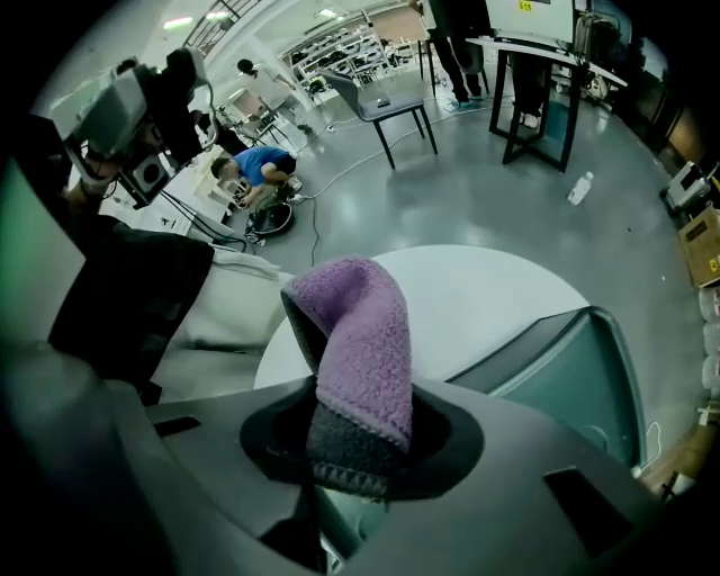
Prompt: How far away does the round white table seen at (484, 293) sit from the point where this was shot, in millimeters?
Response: 157 millimeters

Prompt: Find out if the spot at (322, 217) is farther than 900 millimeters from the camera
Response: yes

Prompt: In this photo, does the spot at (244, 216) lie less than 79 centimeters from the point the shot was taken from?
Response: no

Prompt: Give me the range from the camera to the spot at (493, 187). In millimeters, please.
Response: 800 millimeters

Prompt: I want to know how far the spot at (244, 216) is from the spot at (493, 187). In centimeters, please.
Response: 257.5 centimeters

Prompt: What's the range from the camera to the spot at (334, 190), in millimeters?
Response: 1329 millimeters

